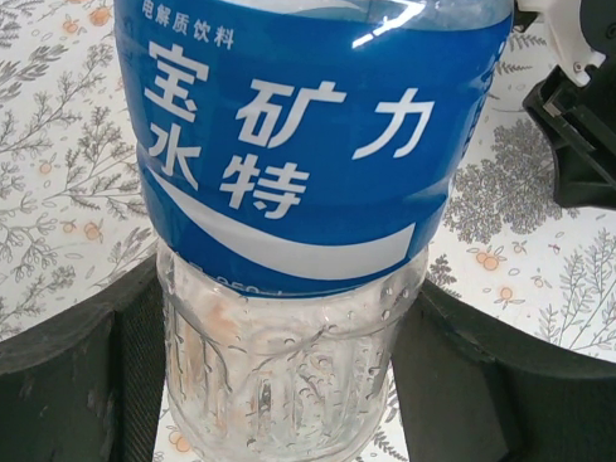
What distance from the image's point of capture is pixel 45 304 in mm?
356

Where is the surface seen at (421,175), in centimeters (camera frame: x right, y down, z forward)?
(1.8, -0.9, 7.8)

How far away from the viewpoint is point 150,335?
0.12 m

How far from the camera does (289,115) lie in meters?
0.06

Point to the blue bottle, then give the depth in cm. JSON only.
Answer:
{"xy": [304, 152], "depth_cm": 6.7}

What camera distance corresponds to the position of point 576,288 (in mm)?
382

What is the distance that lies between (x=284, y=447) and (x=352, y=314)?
0.04 metres

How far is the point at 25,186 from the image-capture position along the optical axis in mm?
375

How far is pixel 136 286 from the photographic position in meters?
0.12

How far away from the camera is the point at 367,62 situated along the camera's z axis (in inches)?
2.39

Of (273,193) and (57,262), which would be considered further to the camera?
(57,262)

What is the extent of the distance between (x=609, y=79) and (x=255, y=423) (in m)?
0.28

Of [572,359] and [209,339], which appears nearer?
[572,359]

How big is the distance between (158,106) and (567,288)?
15.11 inches

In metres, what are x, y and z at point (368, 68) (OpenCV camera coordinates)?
(0.008, -0.020, 0.061)

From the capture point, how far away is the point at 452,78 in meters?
0.07

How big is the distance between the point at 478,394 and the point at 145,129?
0.07 meters

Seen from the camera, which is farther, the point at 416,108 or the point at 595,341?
the point at 595,341
